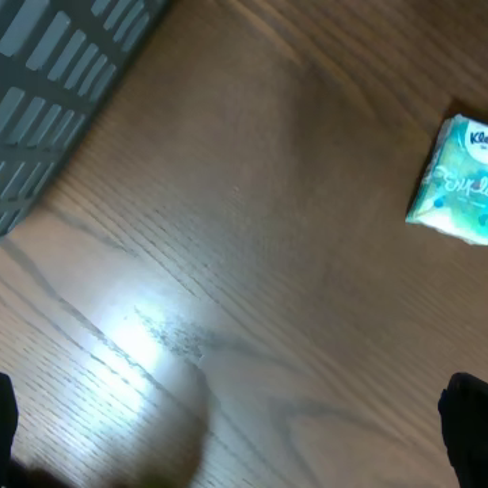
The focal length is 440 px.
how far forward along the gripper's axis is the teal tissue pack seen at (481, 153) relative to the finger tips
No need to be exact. 21 centimetres
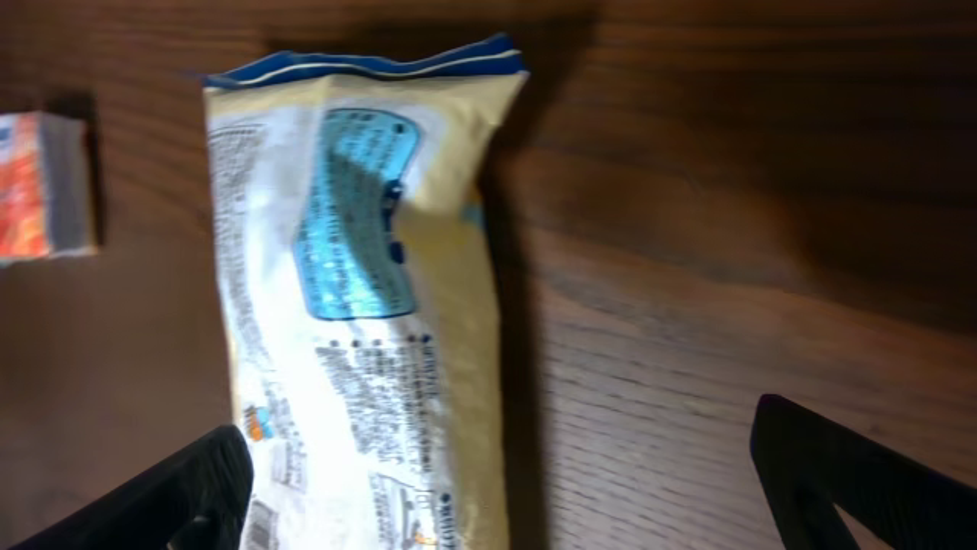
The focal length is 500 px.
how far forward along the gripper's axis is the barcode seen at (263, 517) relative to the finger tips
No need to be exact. 6 centimetres
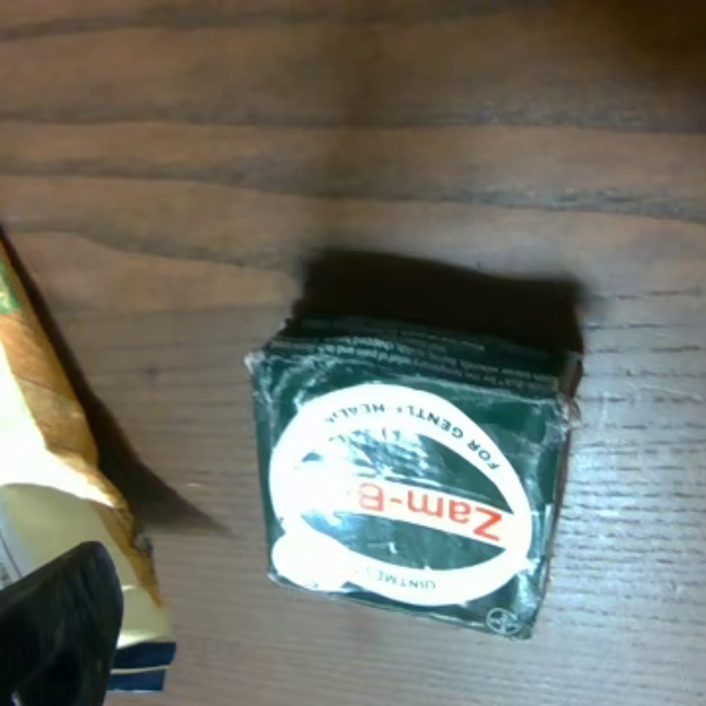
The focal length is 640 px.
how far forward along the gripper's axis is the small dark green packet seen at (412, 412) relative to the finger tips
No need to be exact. 3 centimetres
